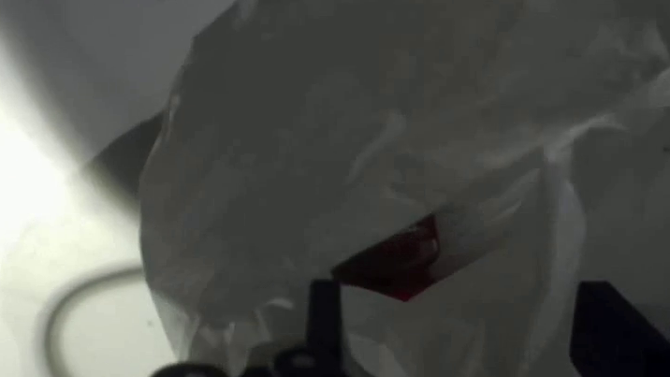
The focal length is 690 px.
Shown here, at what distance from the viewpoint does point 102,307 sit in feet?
0.995

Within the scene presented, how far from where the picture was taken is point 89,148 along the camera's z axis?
30.5 centimetres

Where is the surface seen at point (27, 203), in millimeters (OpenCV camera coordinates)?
(-133, 7, 299)

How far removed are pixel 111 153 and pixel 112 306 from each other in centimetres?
6.8

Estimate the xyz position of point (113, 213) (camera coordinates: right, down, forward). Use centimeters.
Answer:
(-9.8, 1.1, 30.6)

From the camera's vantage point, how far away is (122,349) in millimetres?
304

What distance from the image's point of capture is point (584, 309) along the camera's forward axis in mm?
159

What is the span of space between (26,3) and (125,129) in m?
0.067

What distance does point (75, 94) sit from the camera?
305mm

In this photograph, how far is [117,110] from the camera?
308 millimetres

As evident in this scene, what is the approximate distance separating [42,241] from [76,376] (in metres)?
0.061

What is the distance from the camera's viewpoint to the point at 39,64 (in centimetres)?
30.2

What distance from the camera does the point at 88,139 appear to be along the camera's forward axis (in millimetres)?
305

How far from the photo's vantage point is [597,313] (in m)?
0.151

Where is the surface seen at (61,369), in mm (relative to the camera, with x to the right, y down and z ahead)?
(-120, 80, 299)
